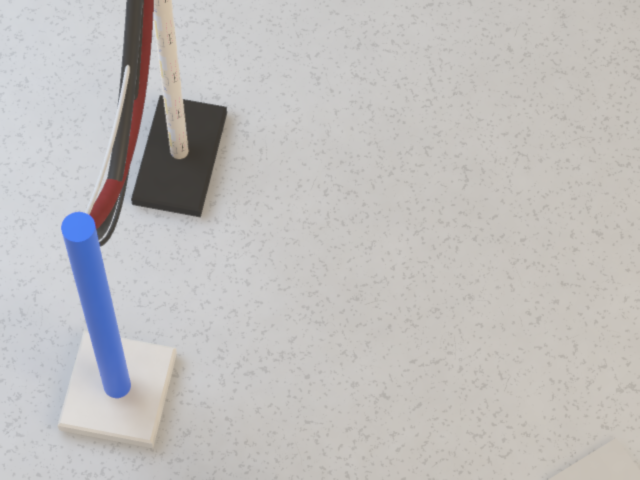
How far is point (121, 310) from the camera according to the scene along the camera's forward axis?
1.435m

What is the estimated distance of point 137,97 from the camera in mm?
1248

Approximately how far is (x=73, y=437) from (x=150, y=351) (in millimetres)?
92

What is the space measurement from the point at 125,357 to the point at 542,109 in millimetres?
430

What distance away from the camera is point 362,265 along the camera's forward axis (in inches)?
57.35

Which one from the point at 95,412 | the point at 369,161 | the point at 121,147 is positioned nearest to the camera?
the point at 121,147

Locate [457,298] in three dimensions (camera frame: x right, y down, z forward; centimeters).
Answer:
(11.5, 4.9, 144.5)

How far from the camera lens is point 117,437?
54.08 inches

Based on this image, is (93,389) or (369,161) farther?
(369,161)

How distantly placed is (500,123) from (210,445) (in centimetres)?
38.7

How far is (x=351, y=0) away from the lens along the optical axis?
157.4 centimetres

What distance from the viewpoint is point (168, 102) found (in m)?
1.399

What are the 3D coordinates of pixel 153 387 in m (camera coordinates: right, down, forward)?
(-0.134, 0.118, 1.390)

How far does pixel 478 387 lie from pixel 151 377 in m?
0.265

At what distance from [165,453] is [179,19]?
0.411 m

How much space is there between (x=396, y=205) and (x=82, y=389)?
1.019 ft

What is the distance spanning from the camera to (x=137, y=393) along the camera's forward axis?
1.387 metres

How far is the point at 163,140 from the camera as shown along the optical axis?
1.490 meters

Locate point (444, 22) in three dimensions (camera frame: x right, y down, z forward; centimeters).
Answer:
(11.2, -19.6, 156.5)

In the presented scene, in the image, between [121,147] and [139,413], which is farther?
[139,413]

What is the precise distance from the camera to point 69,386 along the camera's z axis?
54.73 inches

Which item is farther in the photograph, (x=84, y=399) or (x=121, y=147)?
(x=84, y=399)

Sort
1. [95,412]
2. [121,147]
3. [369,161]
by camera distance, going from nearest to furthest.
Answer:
1. [121,147]
2. [95,412]
3. [369,161]
